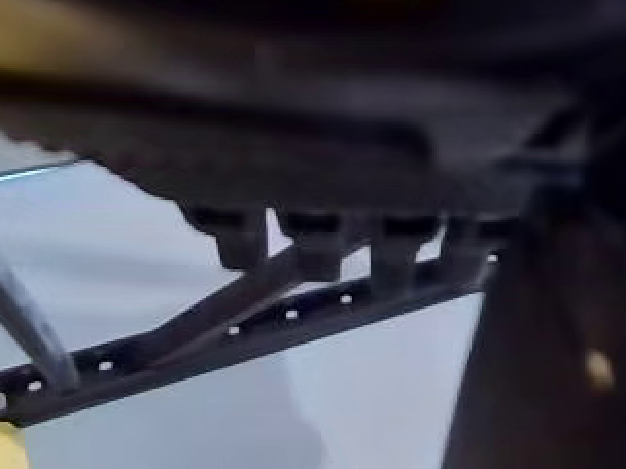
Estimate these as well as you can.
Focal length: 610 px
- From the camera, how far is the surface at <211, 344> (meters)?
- 0.575 meters
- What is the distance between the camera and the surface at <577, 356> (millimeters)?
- 48 millimeters
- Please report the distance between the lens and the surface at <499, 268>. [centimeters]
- 5.7 centimeters
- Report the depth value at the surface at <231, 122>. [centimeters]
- 5.3 centimeters
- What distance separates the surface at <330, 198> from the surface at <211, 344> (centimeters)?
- 53.3 centimeters
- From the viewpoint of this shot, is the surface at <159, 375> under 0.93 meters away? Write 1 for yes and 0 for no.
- 1
